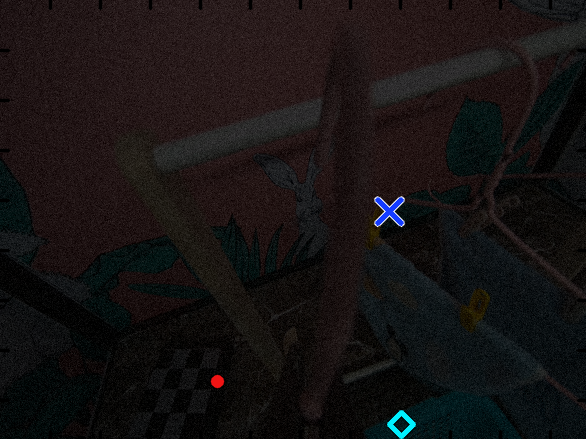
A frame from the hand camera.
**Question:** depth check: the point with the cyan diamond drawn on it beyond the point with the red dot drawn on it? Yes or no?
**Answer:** no

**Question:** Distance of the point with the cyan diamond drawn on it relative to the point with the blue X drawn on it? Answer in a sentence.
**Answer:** I get 43.3 cm.

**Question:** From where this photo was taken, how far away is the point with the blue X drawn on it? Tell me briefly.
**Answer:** 62.6 cm.

